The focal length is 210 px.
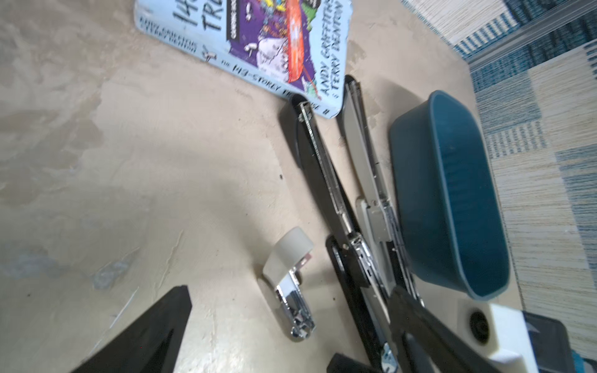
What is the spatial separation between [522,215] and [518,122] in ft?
0.740

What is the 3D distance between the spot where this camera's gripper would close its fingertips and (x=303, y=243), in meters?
0.033

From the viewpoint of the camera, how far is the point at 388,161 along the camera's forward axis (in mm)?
302

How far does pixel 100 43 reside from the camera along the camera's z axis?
0.148 metres

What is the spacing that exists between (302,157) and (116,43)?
0.549 feet

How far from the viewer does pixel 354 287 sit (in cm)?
20.8

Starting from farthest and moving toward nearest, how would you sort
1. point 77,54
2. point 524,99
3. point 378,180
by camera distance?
point 524,99, point 378,180, point 77,54

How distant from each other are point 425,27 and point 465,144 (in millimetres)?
316

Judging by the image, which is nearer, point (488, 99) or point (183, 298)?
point (183, 298)

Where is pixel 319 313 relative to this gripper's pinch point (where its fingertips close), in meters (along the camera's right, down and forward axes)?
(0.031, 0.067, 0.102)

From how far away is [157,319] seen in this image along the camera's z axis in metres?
0.074

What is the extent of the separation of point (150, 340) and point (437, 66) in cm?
63.4

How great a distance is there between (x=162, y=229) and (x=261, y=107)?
0.132 meters

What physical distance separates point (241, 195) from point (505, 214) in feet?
2.372

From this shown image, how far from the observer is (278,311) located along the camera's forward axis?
6.55 inches

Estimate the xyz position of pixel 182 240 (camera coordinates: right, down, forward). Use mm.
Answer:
(-75, 41, 150)

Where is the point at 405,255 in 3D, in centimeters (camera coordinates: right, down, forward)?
(13.2, 7.9, 23.2)

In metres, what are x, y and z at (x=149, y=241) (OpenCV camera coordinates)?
(-0.092, 0.039, 0.141)

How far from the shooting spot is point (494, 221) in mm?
309

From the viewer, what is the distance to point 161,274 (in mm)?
141

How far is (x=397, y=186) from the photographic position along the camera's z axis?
0.950 ft

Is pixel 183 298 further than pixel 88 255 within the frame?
No

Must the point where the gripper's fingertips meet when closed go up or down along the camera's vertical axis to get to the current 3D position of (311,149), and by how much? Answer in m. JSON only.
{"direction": "up", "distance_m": 0.077}

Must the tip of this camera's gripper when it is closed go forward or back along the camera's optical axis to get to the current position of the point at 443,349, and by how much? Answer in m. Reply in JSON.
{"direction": "back", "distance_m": 0.031}

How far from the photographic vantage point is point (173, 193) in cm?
15.4

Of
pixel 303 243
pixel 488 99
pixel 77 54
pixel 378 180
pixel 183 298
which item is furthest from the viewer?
pixel 488 99

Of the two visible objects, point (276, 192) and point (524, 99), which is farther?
point (524, 99)
